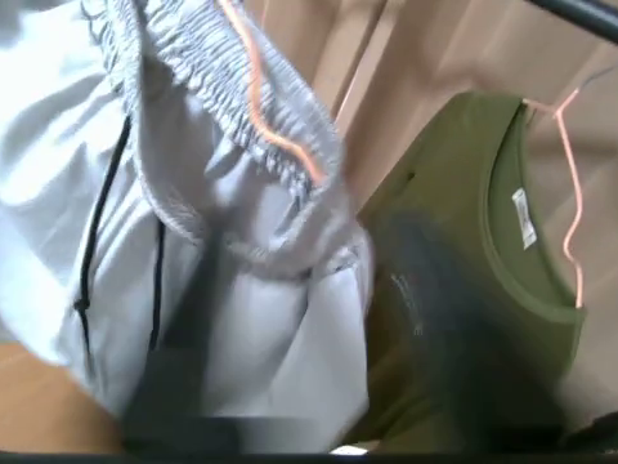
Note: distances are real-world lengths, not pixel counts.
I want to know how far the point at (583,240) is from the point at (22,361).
approximately 1.217 m

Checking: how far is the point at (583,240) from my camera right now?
approximately 0.604 m

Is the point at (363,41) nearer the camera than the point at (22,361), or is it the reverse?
the point at (363,41)

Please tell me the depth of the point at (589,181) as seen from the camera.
approximately 0.568 m

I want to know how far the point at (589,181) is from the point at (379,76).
approximately 0.330 m

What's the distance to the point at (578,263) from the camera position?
approximately 0.621 m

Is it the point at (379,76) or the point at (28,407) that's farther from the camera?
the point at (28,407)

